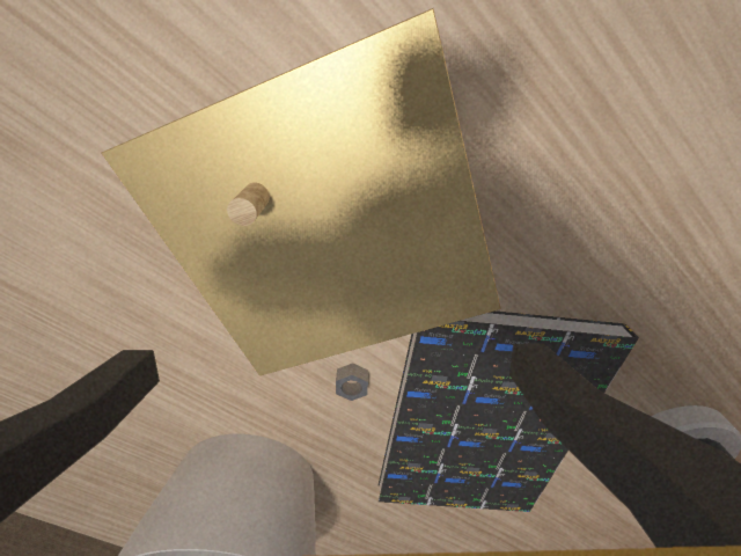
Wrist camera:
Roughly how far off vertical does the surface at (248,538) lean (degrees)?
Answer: 5 deg
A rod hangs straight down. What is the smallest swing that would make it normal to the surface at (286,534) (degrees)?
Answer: 83 deg
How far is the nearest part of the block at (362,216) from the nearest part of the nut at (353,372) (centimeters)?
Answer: 6 centimetres
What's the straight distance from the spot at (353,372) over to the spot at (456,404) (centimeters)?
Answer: 9 centimetres
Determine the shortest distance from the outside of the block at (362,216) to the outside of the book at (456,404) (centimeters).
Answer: 2 centimetres
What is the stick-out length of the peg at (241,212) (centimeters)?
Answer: 2 centimetres
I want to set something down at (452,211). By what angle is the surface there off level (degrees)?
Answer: 0 deg
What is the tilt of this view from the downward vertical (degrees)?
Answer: 31 deg
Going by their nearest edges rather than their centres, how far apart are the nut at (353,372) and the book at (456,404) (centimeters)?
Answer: 3 centimetres
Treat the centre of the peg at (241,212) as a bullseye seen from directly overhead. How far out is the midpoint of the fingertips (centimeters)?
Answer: 5 centimetres
